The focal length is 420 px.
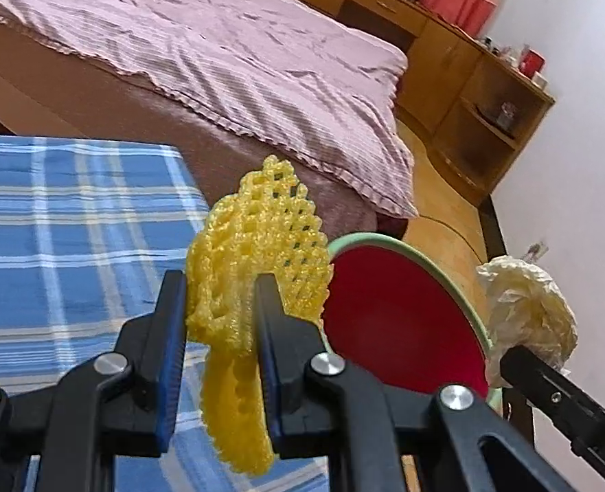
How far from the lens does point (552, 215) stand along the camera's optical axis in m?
1.643

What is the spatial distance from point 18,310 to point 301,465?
0.759 feet

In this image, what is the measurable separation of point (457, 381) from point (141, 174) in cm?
43.1

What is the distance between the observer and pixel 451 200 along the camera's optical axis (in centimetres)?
232.6

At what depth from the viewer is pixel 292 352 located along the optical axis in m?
0.084

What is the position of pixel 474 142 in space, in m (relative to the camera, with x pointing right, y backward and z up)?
(1.116, -2.476, 0.605)

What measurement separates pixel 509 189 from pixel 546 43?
1138 mm

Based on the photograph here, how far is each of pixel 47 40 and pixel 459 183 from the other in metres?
2.306

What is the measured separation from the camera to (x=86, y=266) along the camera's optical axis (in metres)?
0.308

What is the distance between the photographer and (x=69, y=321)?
0.268m

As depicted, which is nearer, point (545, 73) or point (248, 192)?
point (248, 192)

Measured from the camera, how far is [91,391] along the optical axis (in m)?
0.065

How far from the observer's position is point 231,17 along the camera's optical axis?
4.059 feet

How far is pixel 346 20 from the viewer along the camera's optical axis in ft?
9.004

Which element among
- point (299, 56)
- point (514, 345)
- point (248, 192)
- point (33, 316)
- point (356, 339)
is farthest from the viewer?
point (299, 56)

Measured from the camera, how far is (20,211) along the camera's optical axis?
305 millimetres

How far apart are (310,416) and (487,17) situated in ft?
11.503

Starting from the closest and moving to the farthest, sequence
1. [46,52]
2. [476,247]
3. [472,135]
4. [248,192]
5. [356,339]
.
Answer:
1. [248,192]
2. [356,339]
3. [46,52]
4. [476,247]
5. [472,135]

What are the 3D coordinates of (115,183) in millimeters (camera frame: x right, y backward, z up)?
(-186, -390, 60)

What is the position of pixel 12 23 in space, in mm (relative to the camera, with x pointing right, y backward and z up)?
(-691, -736, 526)

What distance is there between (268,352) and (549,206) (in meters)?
1.985

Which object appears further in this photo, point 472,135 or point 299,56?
point 472,135
